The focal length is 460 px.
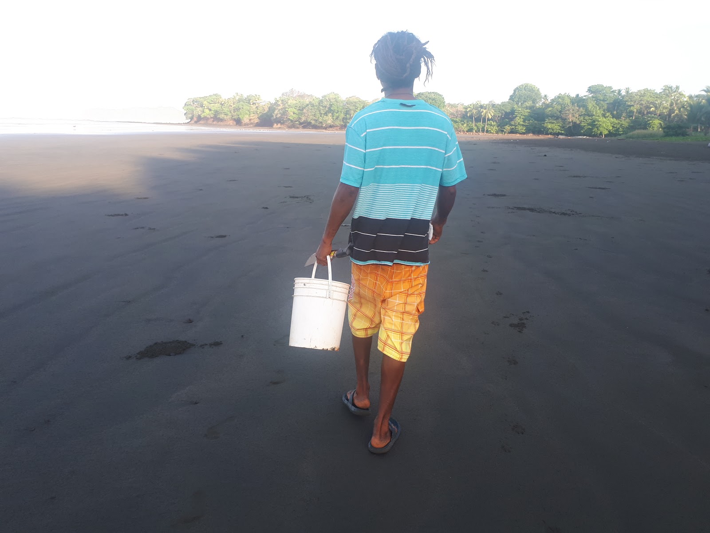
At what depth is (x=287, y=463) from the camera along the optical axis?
1.86 metres

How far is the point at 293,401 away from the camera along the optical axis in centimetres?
228

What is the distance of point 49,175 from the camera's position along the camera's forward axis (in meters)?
7.97

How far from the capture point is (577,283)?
3.77m

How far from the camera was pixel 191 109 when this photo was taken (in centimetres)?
6994

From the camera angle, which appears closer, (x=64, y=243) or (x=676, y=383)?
(x=676, y=383)

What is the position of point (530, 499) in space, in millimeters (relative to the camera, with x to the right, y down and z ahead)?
(652, 868, 1702)

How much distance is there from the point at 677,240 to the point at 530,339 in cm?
309

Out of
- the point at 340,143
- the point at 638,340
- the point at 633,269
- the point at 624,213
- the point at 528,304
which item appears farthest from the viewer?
the point at 340,143

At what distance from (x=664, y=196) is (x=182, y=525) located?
7.96 m

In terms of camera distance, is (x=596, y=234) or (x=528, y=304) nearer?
(x=528, y=304)

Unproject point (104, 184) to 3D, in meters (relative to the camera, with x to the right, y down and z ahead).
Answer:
(-4.03, -1.31, 7.36)

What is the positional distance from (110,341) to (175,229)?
2.54 metres

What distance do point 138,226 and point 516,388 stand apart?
4382 mm

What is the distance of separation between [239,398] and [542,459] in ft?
4.61

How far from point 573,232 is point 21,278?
17.6 ft

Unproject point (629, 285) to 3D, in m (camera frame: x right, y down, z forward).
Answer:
(2.22, 0.15, 3.69)

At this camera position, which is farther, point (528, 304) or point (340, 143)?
point (340, 143)

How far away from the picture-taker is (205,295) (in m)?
3.44

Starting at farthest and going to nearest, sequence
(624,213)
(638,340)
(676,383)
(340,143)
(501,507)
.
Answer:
(340,143) > (624,213) > (638,340) > (676,383) > (501,507)

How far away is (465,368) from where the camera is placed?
257 centimetres

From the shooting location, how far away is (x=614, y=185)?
8352 millimetres

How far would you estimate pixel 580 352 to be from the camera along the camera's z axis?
8.89ft
